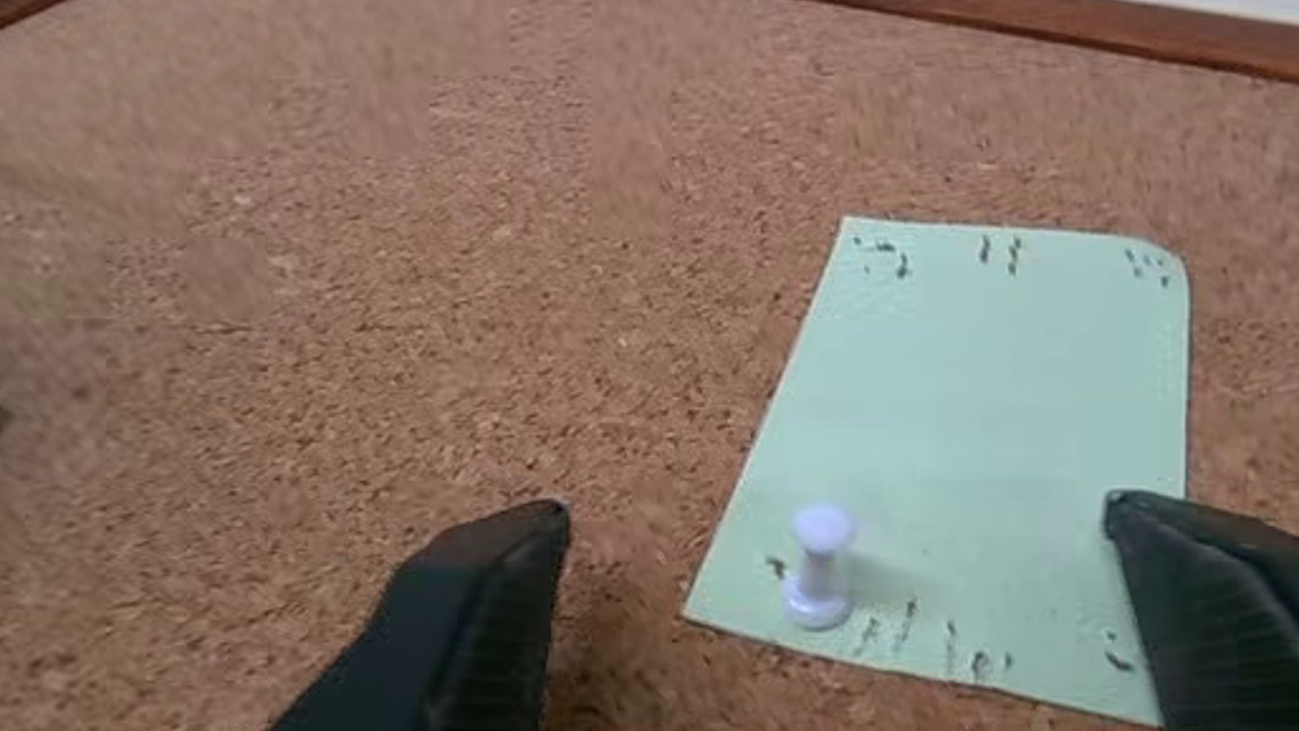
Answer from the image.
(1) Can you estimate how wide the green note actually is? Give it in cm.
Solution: Around 5.0 centimetres
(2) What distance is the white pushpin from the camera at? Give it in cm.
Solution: Around 10.1 centimetres
